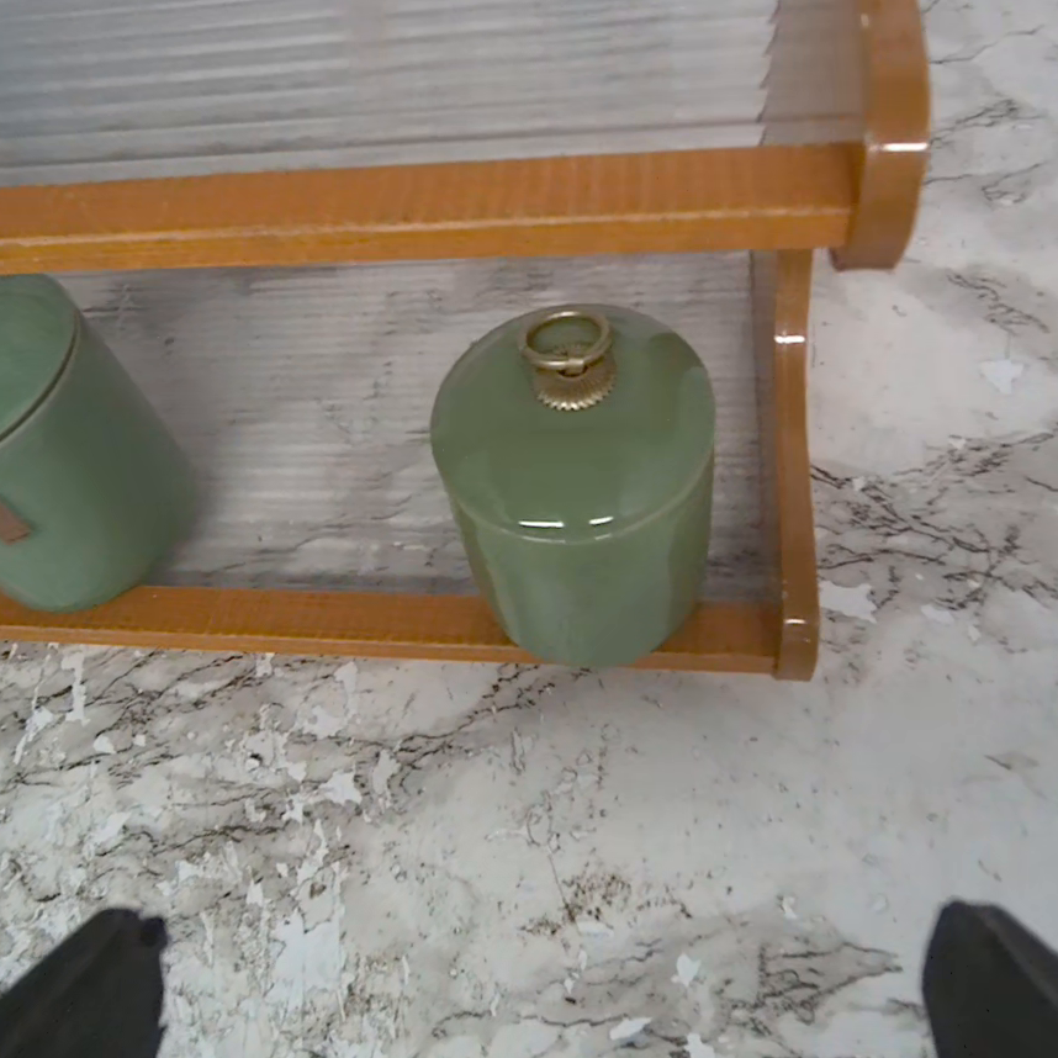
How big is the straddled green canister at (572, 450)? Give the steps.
Physical size ≈ 9.6 cm
Opposite edges: (572, 306), (572, 664)
Size in the image = 664 - 306 = 358 px
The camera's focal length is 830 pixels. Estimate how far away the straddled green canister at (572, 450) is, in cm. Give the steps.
Distance from the camera = focal length × physical size / size in the image = 830 × 9.6 / 358 = 22.3 cm
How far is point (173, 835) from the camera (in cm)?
28.2
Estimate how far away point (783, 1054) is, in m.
0.23
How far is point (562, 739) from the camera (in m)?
0.28
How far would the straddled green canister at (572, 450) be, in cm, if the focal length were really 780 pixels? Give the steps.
Distance from the camera = focal length × physical size / size in the image = 780 × 9.6 / 358 = 20.9 cm
